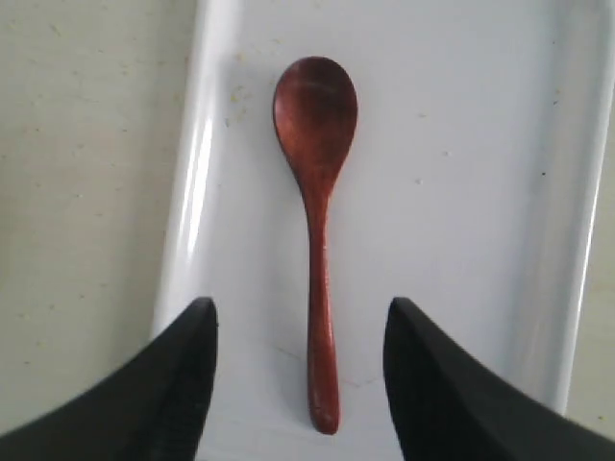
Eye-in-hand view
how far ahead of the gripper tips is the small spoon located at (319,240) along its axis The remaining forward travel before the fingers are even with the small spoon located at (319,240) is 0.116 m.
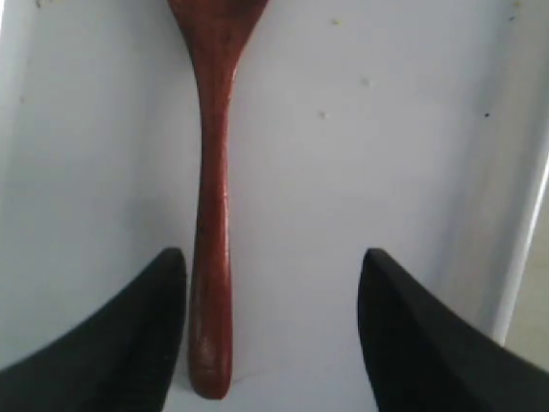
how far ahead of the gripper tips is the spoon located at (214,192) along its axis The remaining forward travel before the fingers are even with the spoon located at (214,192) is 0.037 m.
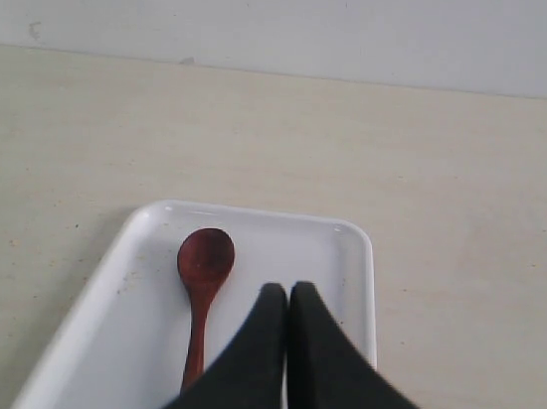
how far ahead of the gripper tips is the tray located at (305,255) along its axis The remaining forward travel before the fingers are even with the tray located at (305,255) is 0.240 m.
